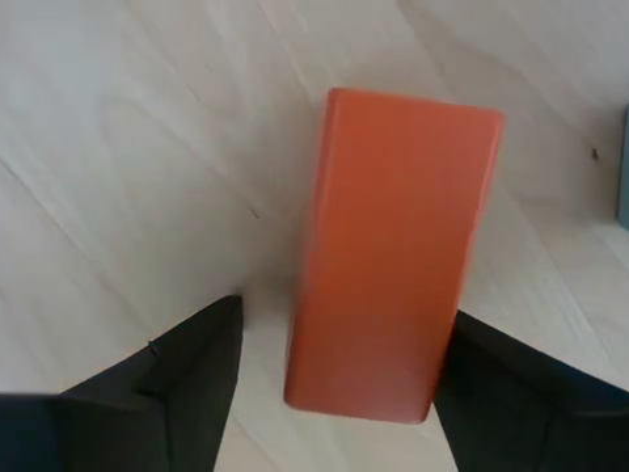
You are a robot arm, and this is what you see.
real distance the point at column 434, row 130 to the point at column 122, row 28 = 7.9cm
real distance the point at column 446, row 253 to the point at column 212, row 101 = 6.8cm
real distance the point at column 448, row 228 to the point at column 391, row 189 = 1.3cm
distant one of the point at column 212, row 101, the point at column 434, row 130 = the point at column 212, row 101
